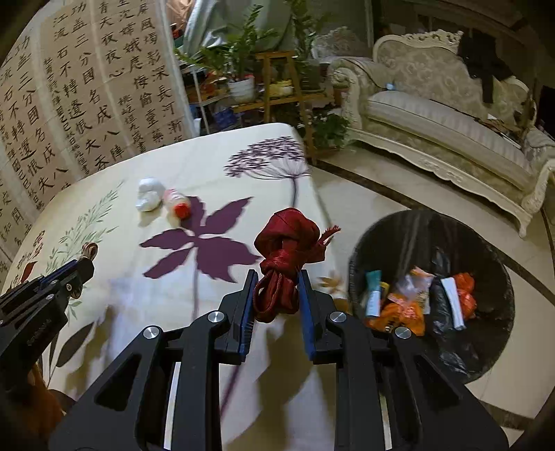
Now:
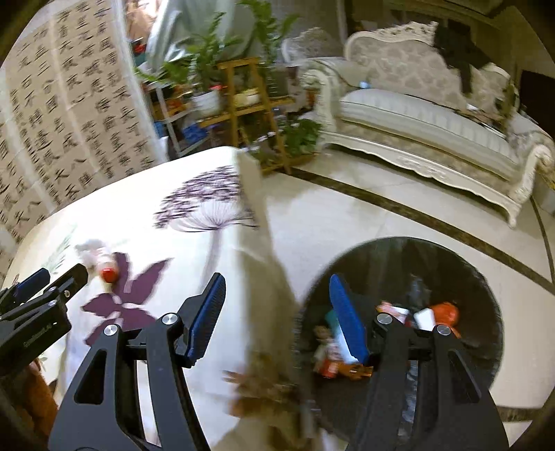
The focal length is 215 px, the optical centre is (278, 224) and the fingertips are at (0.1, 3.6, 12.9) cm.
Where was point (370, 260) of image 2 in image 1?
[404, 227]
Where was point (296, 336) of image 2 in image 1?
[353, 278]
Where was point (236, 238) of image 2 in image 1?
[311, 185]
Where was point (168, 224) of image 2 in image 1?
[241, 174]
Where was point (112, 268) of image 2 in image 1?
[185, 204]
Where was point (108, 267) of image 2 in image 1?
[182, 203]
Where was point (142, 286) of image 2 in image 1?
[221, 219]
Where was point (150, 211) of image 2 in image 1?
[218, 166]
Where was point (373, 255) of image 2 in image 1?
[406, 222]
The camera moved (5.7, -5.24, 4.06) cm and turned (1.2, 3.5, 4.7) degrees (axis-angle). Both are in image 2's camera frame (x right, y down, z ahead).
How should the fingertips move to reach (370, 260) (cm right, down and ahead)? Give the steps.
Match in image 1: (404, 227)
Lens distortion: too large to triangulate
Depth by eye ≈ 26.3 cm
Right of the camera ≈ 12.3 cm
Down from the camera ≈ 4.9 cm
From the fingertips = (right, down, depth) − fingertips = (12.3, 4.9, 26.3) − (0.1, 3.6, 12.9) = (12.2, 1.3, 13.4) cm
Would the fingertips close on that exact spot? no
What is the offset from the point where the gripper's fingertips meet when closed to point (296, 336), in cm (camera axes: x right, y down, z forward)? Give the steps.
Match in image 1: (353, 278)
Lens distortion: too large to triangulate
Depth by eye ≈ 18.8 cm
Right of the camera ≈ 1.8 cm
Down from the camera ≈ 11.0 cm
From the fingertips = (right, down, depth) − fingertips = (1.8, 11.0, 18.8) − (0.1, 3.6, 12.9) = (1.7, 7.4, 5.9) cm
Would the fingertips close on that exact spot? no
